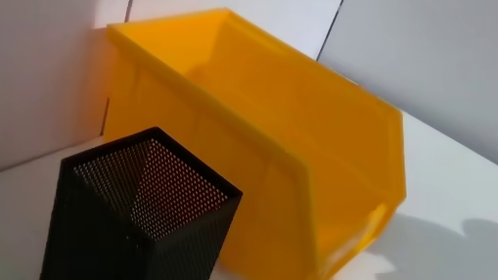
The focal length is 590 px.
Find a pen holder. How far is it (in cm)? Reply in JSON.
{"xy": [137, 256], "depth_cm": 29.2}
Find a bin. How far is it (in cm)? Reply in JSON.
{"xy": [279, 162], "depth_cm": 36.5}
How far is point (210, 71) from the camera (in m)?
0.529
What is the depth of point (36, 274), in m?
0.380
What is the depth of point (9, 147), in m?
0.438
